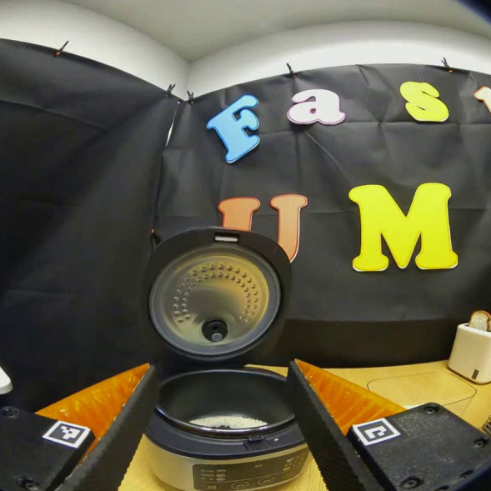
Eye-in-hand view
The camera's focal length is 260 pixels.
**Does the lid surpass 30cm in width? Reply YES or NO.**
NO

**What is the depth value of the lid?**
approximately 35.8cm

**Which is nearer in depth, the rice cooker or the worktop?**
the rice cooker

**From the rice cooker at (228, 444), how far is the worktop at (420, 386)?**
approximately 58.3cm

